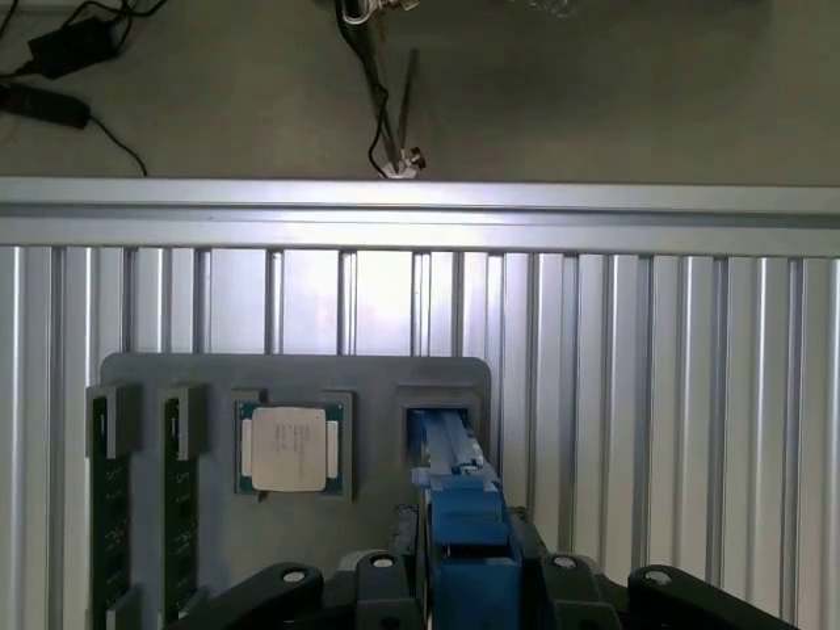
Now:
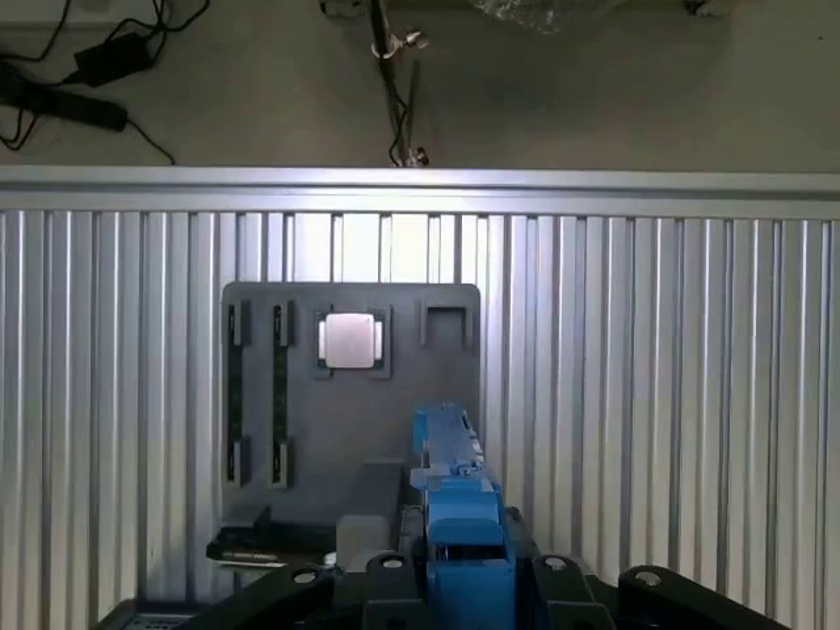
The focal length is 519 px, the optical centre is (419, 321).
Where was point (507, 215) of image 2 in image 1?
[532, 252]
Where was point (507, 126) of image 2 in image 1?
[516, 124]
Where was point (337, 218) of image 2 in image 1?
[277, 256]
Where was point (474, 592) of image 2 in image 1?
moved
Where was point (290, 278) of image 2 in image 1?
[207, 346]
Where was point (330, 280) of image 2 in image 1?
[264, 350]
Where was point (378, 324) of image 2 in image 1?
[333, 426]
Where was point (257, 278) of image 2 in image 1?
[157, 346]
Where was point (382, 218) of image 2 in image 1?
[343, 256]
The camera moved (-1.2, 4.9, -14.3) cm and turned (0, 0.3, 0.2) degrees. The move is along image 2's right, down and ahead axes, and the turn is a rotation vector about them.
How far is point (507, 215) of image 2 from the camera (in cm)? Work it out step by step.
Same point in image 1: (532, 252)
Lens distortion: small
Without the rotation = (532, 252) rotated by (0, -0.3, -0.2) degrees = (529, 252)
Shift in y = 252 - 215 = 37 px
Pixels from centre = 252 - 321 = -69 px
Depth = (focal length * move down - pixels from centre * move ahead) / shift = (519 * 4.9 - (-69) * (-14.3)) / 37 = (2543.1 - 986.7) / 37 = 1556.4 / 37 = 42.1 cm
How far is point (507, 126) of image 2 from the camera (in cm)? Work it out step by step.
Same point in image 1: (516, 124)
Lens distortion: small
Without the rotation = (516, 124) rotated by (0, -0.3, -0.2) degrees = (513, 124)
Shift in x = 513 - 507 = 6 px, too small to triangulate
Depth ~ 126.9 cm
